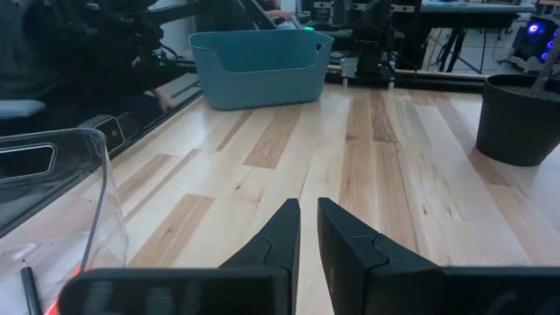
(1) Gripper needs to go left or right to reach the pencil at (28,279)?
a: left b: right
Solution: a: left
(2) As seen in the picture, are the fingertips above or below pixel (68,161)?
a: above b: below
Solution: b: below
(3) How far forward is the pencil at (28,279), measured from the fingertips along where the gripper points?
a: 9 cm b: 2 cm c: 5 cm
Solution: a: 9 cm
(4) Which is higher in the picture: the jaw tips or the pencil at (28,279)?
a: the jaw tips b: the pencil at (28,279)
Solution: a: the jaw tips
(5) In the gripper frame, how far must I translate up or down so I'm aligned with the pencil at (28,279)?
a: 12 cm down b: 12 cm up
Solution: a: 12 cm down
